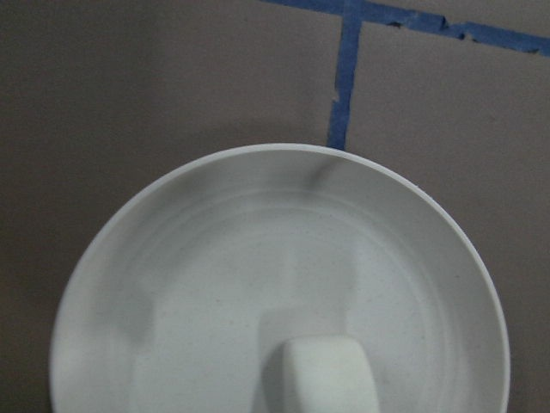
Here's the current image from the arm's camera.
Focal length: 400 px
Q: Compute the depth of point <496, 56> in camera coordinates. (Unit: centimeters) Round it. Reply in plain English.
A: The distance from the camera to point <496, 56> is 21 cm.
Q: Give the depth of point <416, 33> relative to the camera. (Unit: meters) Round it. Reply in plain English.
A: From where the picture was taken, point <416, 33> is about 0.20 m away.
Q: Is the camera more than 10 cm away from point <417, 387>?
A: Yes.
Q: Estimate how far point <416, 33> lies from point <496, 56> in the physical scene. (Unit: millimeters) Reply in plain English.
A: The Euclidean distance from point <496, 56> to point <416, 33> measures 45 mm.
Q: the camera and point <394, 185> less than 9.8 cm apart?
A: No.
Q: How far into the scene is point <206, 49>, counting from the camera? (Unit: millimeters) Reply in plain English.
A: Point <206, 49> appears at a camera distance of 194 mm.
